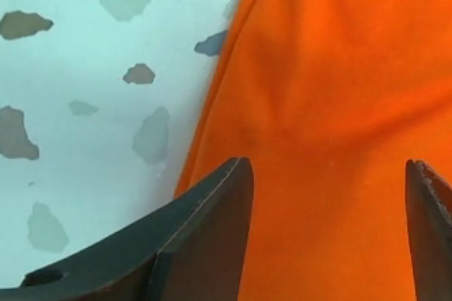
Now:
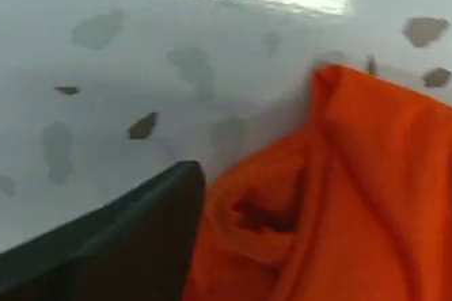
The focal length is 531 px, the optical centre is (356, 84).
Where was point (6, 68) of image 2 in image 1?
out of view
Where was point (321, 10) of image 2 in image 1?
out of view
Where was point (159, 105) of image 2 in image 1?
out of view
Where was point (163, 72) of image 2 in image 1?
out of view
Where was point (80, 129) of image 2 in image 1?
out of view
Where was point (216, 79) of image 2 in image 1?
out of view
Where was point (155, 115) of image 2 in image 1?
out of view
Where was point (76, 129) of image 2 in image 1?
out of view
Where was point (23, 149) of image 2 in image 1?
out of view
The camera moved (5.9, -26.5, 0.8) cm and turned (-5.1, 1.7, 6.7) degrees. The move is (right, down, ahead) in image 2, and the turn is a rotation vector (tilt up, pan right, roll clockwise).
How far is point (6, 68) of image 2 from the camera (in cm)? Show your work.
Same point in image 1: out of view, so can't triangulate
Estimated depth ≈ 13.8 cm
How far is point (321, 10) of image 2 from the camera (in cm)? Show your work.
Same point in image 1: out of view, so can't triangulate
Estimated depth ≈ 18.0 cm
